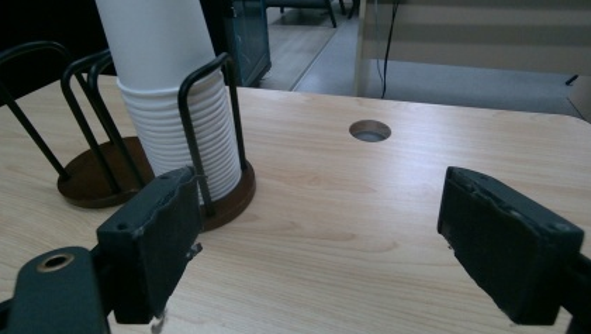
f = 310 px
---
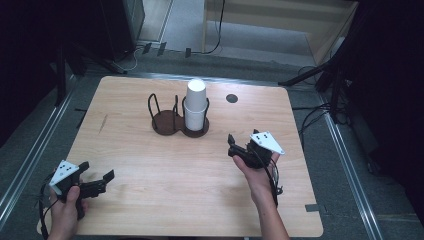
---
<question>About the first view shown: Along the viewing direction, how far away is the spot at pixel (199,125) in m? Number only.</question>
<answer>0.223</answer>
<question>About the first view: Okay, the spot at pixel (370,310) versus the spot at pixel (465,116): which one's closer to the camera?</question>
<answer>spot at pixel (370,310)</answer>
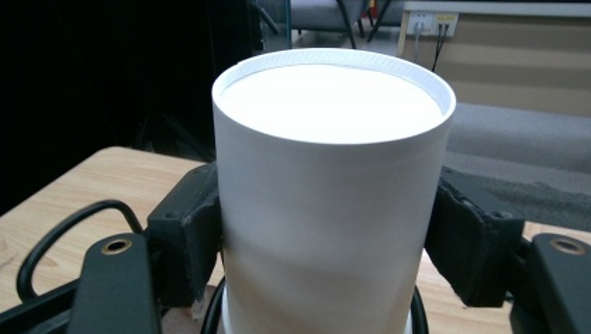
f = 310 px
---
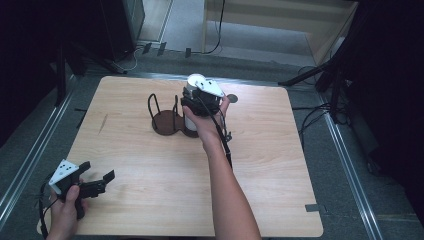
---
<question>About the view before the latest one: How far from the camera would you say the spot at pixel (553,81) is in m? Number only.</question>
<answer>1.153</answer>
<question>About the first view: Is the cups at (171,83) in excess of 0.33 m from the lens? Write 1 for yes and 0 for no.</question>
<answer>0</answer>
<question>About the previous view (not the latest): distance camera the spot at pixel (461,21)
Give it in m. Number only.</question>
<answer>1.131</answer>
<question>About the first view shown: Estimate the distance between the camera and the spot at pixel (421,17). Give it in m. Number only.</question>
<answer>1.273</answer>
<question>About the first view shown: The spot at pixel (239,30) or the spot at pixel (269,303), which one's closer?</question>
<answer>spot at pixel (269,303)</answer>
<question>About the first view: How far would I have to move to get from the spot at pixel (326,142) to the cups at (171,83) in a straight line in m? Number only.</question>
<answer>0.195</answer>
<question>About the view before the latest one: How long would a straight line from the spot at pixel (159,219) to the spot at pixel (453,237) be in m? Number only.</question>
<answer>0.071</answer>
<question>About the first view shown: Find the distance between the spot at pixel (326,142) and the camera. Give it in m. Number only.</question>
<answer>0.355</answer>
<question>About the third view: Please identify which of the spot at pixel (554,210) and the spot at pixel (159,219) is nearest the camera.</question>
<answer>spot at pixel (159,219)</answer>
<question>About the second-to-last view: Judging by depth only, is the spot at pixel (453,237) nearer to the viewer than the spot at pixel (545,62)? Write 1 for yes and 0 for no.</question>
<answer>1</answer>
